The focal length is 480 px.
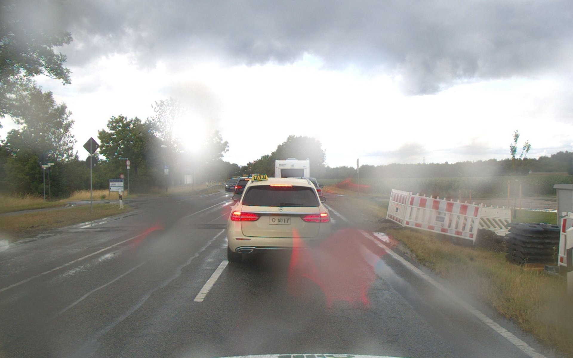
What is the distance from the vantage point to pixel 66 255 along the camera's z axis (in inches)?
376

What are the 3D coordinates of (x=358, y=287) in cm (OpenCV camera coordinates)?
(95, 149, 676)

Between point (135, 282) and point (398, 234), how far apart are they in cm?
762

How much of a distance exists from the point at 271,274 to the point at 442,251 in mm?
3698

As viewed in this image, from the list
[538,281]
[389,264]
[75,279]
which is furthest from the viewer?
[389,264]

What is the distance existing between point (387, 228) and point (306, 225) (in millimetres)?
7728

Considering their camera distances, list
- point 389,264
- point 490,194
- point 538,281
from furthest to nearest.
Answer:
point 490,194, point 389,264, point 538,281

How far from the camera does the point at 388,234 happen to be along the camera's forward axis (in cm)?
1312

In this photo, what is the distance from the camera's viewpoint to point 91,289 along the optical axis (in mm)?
6558

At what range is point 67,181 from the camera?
6704 cm

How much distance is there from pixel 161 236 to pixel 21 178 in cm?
5648

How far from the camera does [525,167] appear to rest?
21261 millimetres

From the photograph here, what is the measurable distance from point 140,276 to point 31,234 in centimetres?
853

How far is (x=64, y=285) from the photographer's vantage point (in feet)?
21.8

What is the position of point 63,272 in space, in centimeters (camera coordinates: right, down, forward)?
(-368, 148, 777)

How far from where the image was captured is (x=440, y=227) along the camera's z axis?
531 inches

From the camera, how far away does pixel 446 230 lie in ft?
44.0

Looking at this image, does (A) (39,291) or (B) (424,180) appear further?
(B) (424,180)

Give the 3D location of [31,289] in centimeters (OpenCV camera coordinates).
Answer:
(-359, 150, 667)

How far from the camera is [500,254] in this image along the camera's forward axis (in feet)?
39.5

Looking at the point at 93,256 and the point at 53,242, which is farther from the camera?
the point at 53,242

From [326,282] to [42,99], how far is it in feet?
89.7
